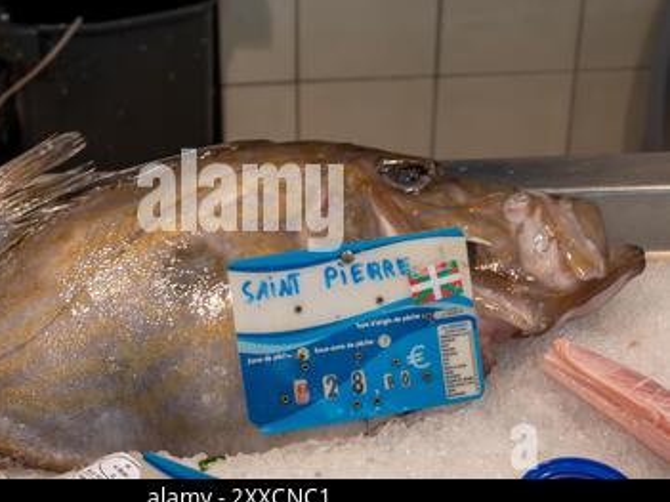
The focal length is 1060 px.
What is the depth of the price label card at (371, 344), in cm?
76.3
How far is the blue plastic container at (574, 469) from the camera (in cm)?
70.7
